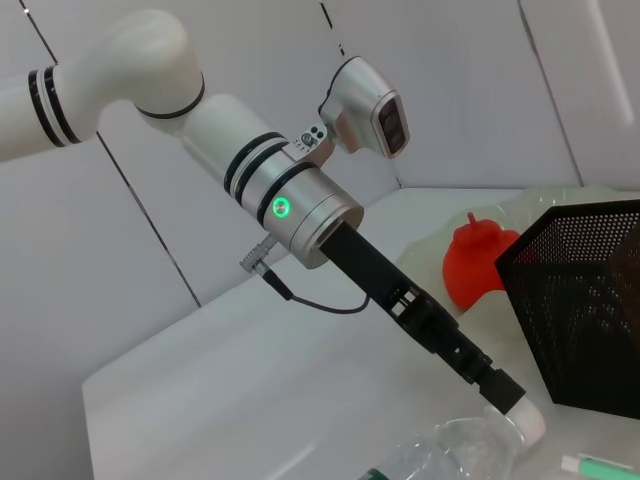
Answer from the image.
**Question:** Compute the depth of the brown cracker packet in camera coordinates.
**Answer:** Not in this picture

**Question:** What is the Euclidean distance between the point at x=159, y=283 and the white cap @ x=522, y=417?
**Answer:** 677 millimeters

